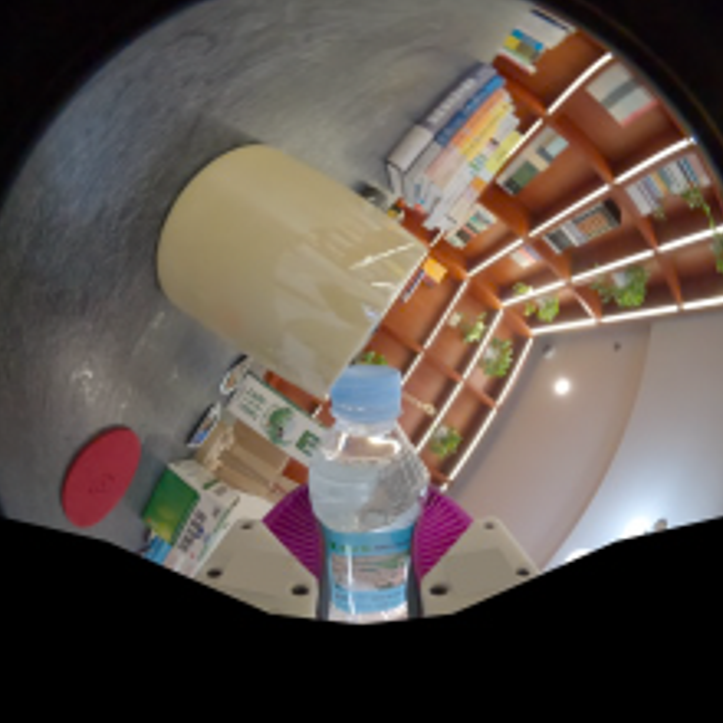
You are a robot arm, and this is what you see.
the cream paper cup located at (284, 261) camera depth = 8 centimetres
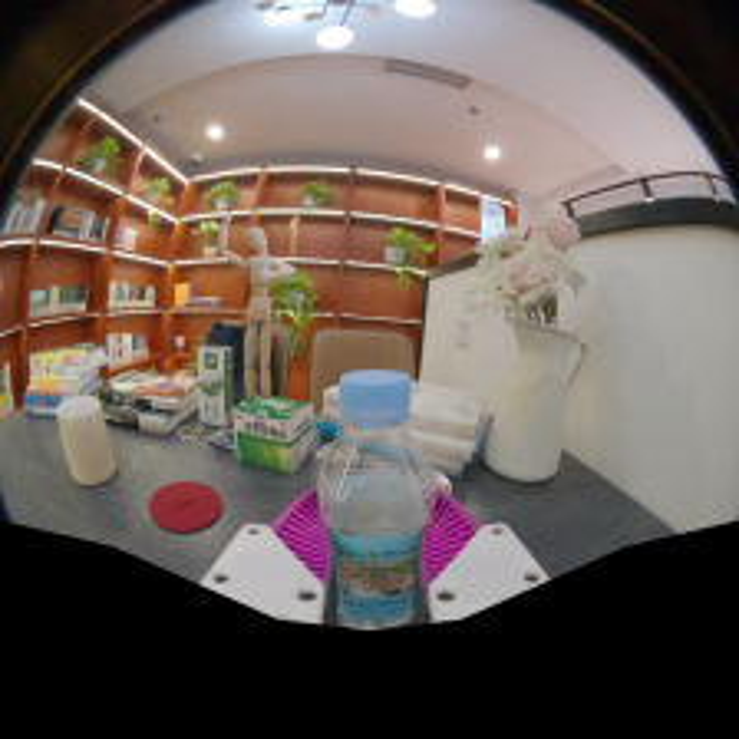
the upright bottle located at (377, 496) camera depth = 9 centimetres
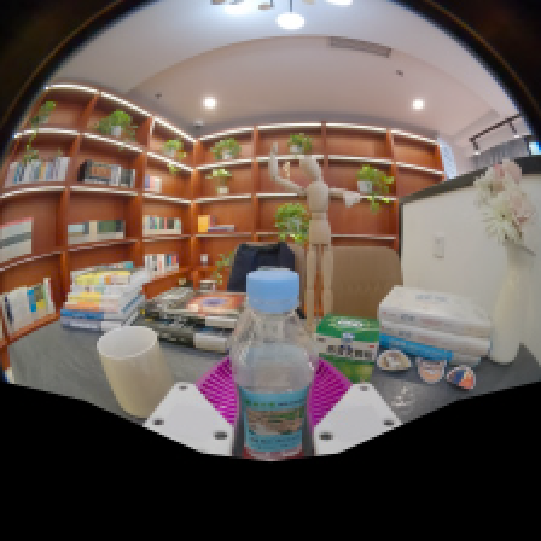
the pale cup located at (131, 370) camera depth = 15 centimetres
